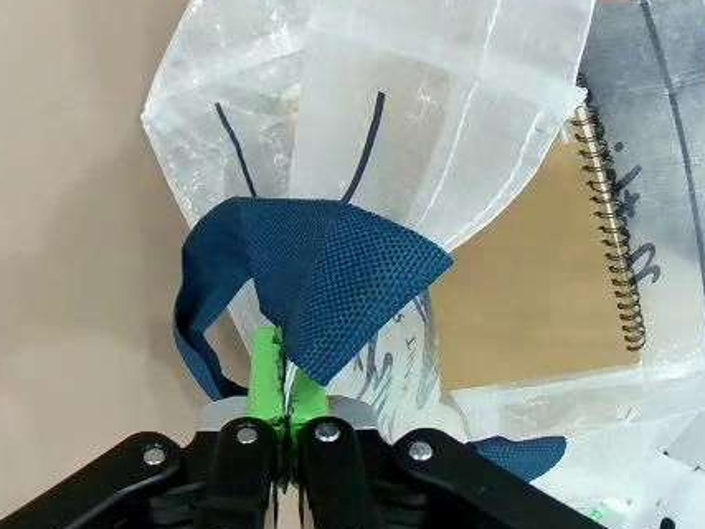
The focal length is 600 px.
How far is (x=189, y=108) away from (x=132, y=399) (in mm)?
148

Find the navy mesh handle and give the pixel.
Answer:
(324, 278)

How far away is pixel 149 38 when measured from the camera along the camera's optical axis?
0.847 ft

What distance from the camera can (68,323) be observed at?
26.1 centimetres

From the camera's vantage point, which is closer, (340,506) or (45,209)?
(340,506)

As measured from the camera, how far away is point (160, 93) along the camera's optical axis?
9.95 inches

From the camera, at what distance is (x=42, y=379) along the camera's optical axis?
0.845 feet

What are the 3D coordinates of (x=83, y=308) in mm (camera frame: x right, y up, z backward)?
(-127, -22, -264)

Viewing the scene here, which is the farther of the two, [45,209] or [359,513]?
[45,209]

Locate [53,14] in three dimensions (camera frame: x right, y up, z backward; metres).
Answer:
(-0.134, 0.113, -0.231)

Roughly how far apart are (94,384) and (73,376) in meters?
0.012

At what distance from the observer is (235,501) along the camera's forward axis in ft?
0.293

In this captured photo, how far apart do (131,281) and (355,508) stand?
0.707 feet

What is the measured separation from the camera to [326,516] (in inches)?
3.46

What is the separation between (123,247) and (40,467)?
4.81 inches

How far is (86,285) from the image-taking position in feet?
0.864

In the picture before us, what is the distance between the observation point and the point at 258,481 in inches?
3.76
